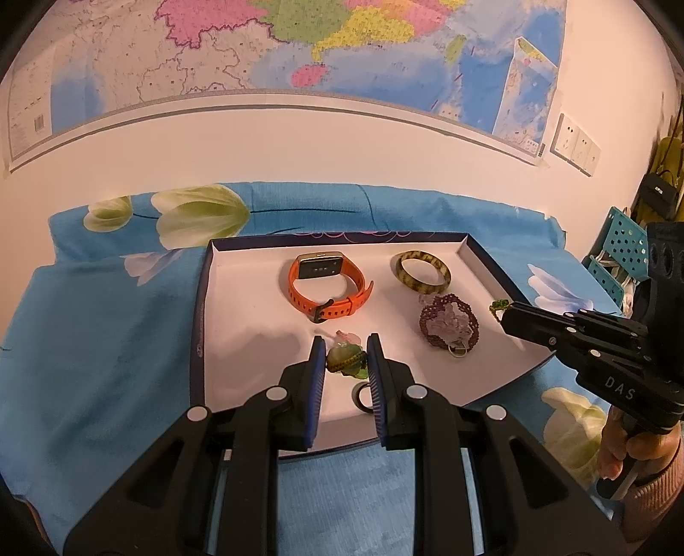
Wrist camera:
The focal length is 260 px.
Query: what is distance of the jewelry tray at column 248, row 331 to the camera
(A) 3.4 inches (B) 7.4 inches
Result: B
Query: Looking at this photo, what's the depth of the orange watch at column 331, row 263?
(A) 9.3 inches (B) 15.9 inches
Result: A
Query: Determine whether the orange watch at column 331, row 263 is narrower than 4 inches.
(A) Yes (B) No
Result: A
